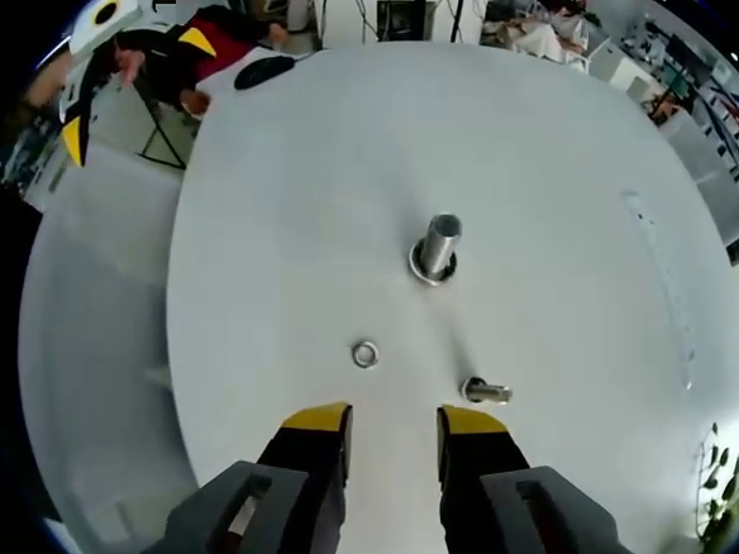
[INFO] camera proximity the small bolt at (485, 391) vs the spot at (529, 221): the small bolt at (485, 391)
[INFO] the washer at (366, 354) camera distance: 0.185 meters
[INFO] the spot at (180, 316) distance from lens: 0.202 meters
